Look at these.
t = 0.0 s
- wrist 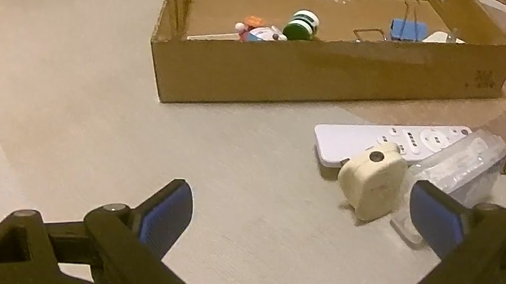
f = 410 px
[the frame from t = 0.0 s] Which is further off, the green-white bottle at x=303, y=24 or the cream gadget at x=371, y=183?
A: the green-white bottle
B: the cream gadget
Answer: A
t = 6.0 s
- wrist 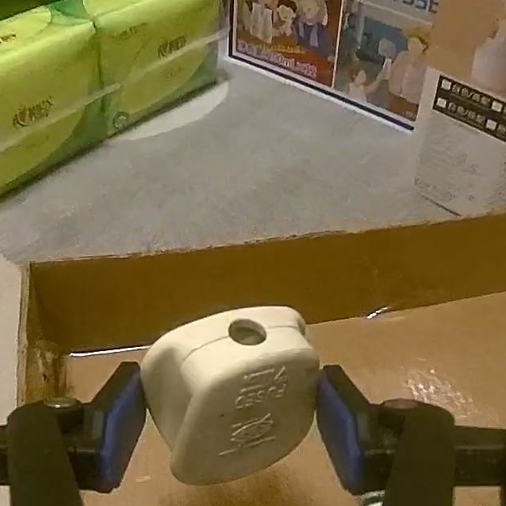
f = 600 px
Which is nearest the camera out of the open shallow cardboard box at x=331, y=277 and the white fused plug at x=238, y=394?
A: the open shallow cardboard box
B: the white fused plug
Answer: B
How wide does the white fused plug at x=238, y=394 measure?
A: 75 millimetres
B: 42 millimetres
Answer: B
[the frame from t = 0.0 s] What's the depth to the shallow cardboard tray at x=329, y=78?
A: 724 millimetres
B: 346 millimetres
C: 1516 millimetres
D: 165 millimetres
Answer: B
